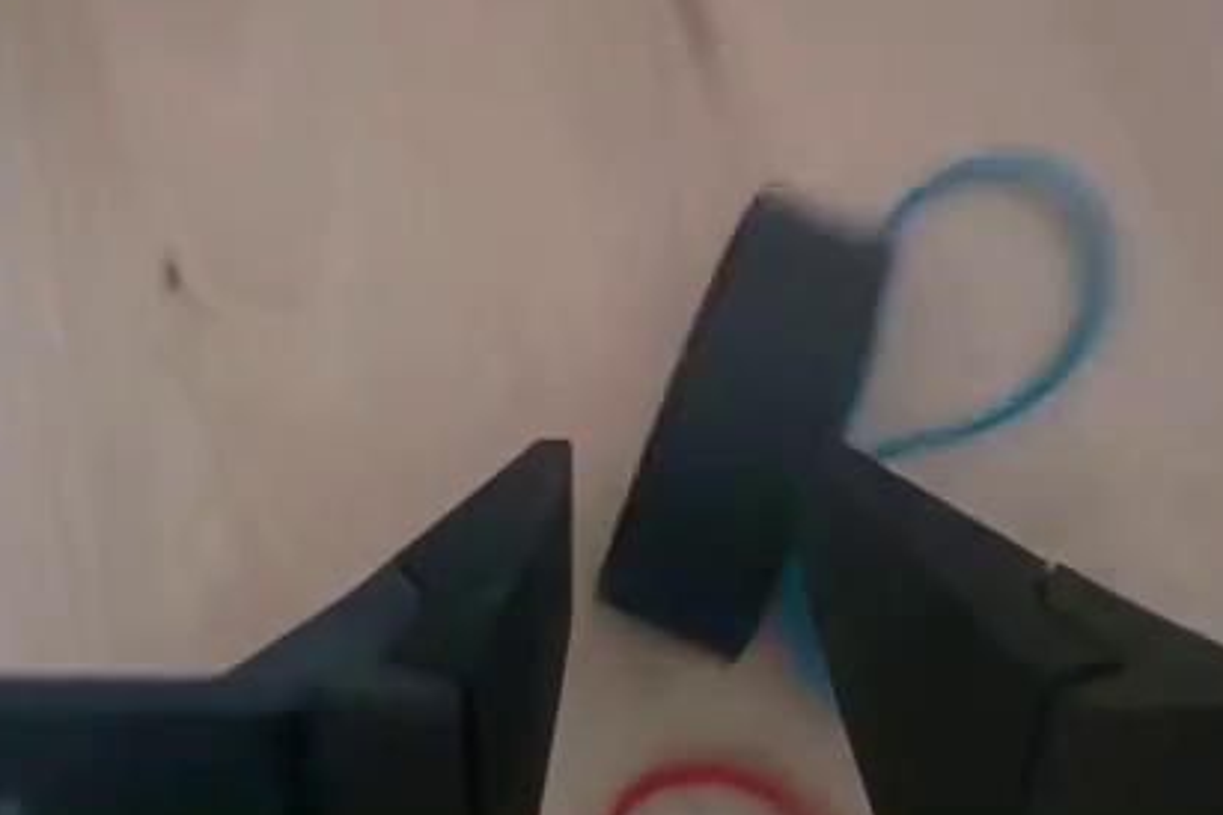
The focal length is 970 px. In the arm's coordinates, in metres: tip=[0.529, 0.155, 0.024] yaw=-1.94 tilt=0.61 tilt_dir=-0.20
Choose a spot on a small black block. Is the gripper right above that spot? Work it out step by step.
Small black block: pixel (742, 414)
Going straight down, the gripper lands at: (688, 511)
Error right in the picture ≈ 0.006 m
Error up in the picture ≈ 0.011 m
Picture right, in the arm's axes = (cos(yaw), sin(yaw)) = (cos(-1.94), sin(-1.94)) = (-0.361, -0.933)
Picture up, in the arm's axes = (-sin(yaw), cos(yaw)) = (0.933, -0.361)
Move = error right × picture right + error up × picture up = 0.006 × (-0.361, -0.933) + 0.011 × (0.933, -0.361) = (0.008, -0.010) m
New position = tip + move = (0.529, 0.155) + (0.008, -0.010) = (0.537, 0.145) m
Distance to move = √(0.008² + (-0.010)²) = 0.013 m
Lined up (within 0.02 m)? 0.013 < 0.02, so yes
